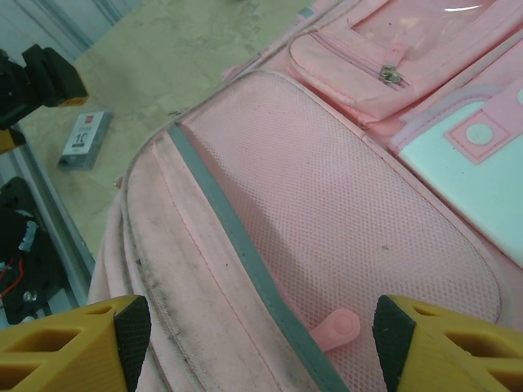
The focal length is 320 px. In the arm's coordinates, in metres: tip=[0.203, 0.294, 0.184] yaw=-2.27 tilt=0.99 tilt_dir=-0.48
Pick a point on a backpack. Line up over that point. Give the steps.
Backpack: pixel (327, 229)
Where the gripper would land: (313, 336)
Error right in the picture ≈ 0.012 m
Error up in the picture ≈ 0.057 m
Picture right, in the arm's axes = (cos(yaw), sin(yaw)) = (cos(-2.27), sin(-2.27)) = (-0.644, -0.765)
Picture up, in the arm's axes = (-sin(yaw), cos(yaw)) = (0.765, -0.644)
Move = error right * picture right + error up * picture up = 0.012 * (-0.644, -0.765) + 0.057 * (0.765, -0.644) = (0.036, -0.046) m
New position = tip + move = (0.203, 0.294) + (0.036, -0.046) = (0.239, 0.248) m
Distance to move = sqrt(0.036^2 + (-0.046)^2) = 0.058 m
Lined up already (within 0.02 m)? 0.058 >= 0.02, so no
